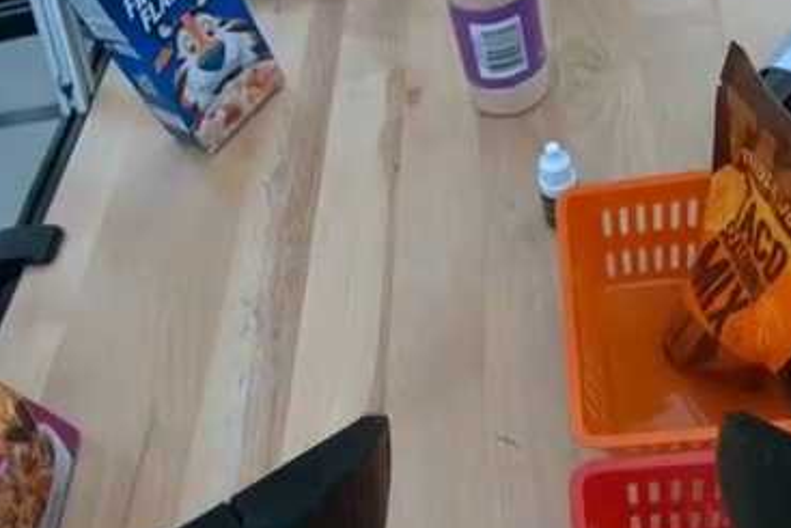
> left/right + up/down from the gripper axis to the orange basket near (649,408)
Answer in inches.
Right by 2.2 inches, down by 3.1 inches.
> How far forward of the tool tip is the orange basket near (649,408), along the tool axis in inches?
6.4 inches.
